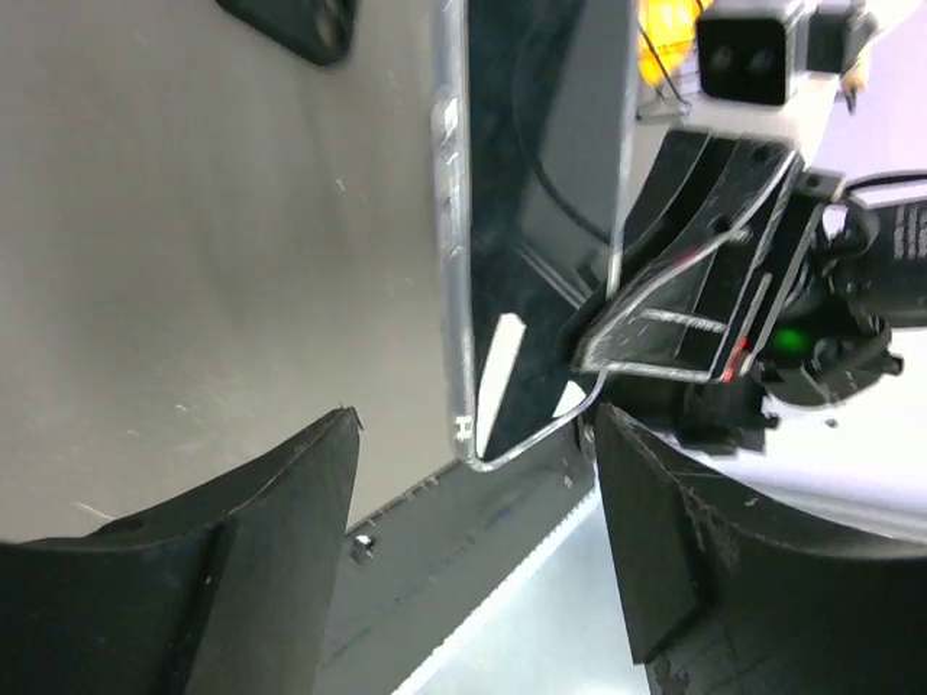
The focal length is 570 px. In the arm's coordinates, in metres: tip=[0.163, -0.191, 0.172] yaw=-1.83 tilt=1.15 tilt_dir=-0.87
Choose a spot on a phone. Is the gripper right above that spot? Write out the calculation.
Phone: at (536, 102)
Spot straight below the gripper: (191, 388)
Gap right in the picture: about 0.015 m
Gap up in the picture: about 0.087 m
Picture right, in the arm's axes = (cos(yaw), sin(yaw)) = (cos(-1.83), sin(-1.83)) = (-0.256, -0.967)
Picture up, in the arm's axes = (-sin(yaw), cos(yaw)) = (0.967, -0.256)
Move = gap right * picture right + gap up * picture up = 0.015 * (-0.256, -0.967) + 0.087 * (0.967, -0.256) = (0.080, -0.037) m
Goal = tip + move = (0.163, -0.191) + (0.080, -0.037) = (0.243, -0.228) m
Distance to move = sqrt(0.080^2 + (-0.037)^2) = 0.088 m
Lined up (within 0.02 m)? 0.088 >= 0.02, so no
